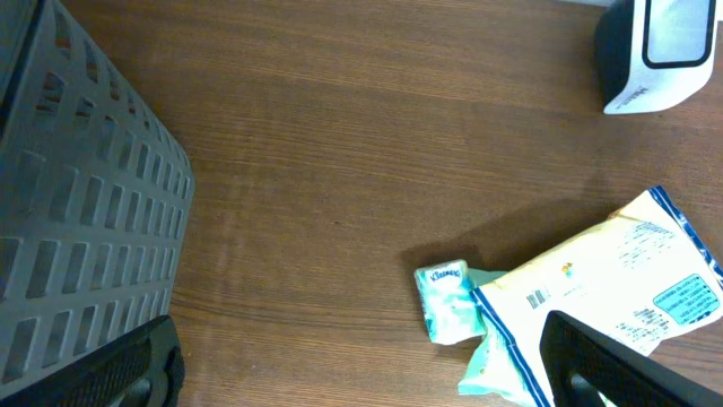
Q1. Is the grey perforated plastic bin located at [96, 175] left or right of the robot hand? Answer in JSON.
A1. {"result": "left"}

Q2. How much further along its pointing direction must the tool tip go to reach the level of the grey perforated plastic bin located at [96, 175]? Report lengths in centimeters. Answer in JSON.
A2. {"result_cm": 12.1}

